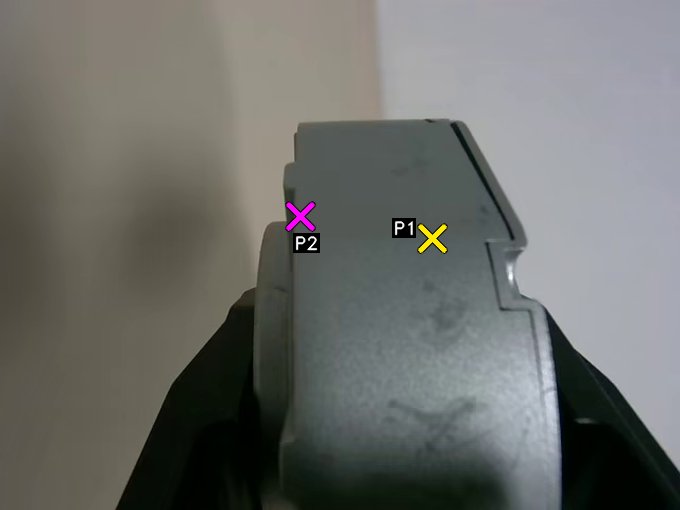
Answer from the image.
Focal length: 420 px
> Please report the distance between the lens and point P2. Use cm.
6.4cm
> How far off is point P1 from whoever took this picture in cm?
6.2cm
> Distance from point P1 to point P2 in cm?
2.0cm
